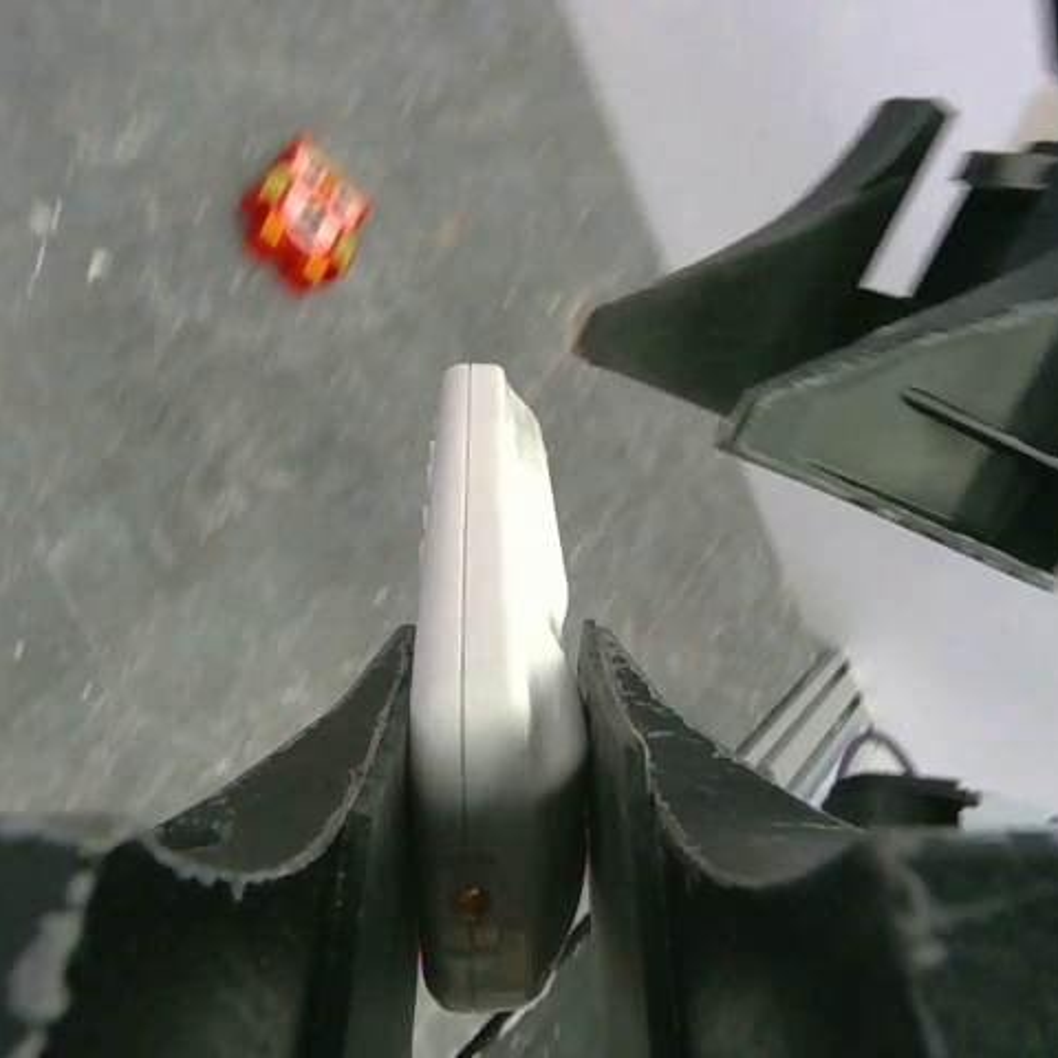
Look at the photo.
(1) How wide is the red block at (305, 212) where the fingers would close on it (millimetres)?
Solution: About 54 mm.
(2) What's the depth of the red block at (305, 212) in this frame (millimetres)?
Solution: About 439 mm.
